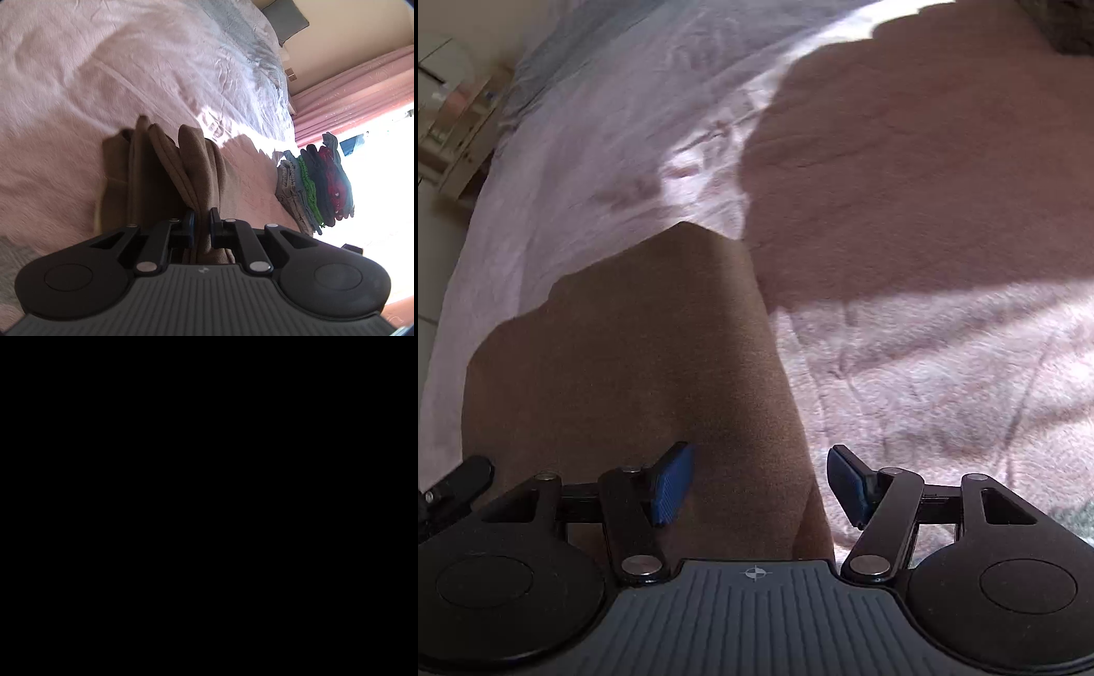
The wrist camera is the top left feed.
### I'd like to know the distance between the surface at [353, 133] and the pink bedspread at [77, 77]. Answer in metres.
1.824 metres.

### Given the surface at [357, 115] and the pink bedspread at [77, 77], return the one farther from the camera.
The surface at [357, 115].

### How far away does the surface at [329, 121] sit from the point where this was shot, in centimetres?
142.1 centimetres.

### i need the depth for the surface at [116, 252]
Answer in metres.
0.065 metres.

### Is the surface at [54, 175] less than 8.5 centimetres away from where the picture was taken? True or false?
False.

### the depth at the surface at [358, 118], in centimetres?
121.0 centimetres.

